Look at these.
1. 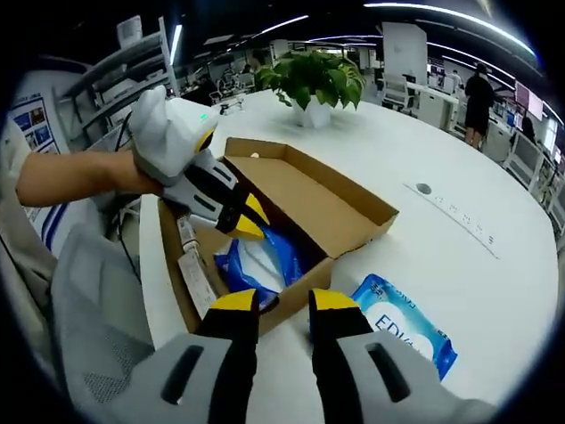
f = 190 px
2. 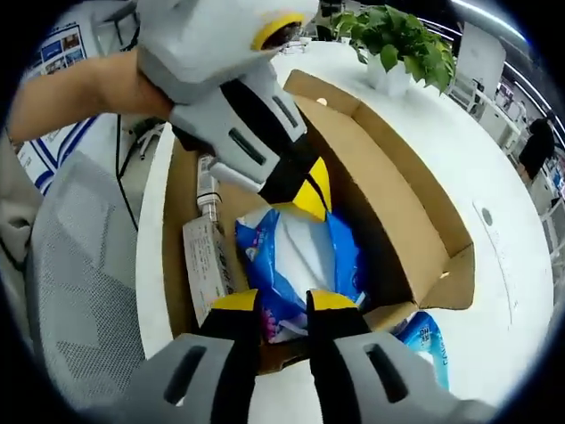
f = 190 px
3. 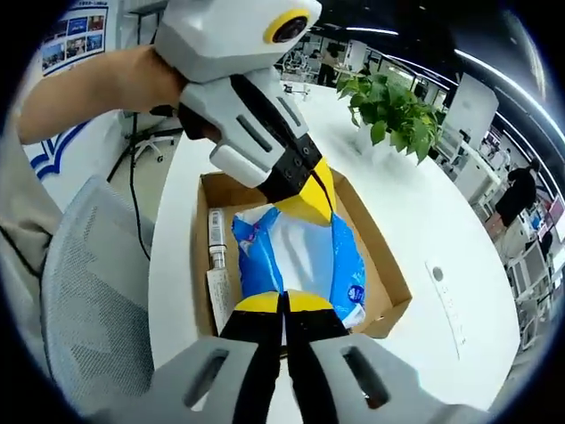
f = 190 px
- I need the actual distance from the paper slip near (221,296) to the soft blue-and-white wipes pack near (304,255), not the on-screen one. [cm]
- Best guess: 12.9 cm.
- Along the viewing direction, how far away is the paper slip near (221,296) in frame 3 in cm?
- Roughly 20.2 cm.
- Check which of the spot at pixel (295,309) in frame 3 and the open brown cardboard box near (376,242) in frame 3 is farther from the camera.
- The open brown cardboard box near (376,242) in frame 3 is further away.
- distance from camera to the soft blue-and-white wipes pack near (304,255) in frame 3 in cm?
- That's 14.0 cm.
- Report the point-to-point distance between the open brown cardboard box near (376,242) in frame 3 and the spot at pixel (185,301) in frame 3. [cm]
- Straight line: 34.9 cm.
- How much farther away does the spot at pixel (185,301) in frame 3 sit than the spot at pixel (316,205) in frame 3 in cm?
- Estimated 12.2 cm.
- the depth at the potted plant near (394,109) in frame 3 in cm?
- The camera is 41.0 cm from the potted plant near (394,109) in frame 3.
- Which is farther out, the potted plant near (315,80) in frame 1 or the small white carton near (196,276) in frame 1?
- It's the potted plant.
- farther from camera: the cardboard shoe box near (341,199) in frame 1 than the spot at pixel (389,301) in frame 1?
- Yep.
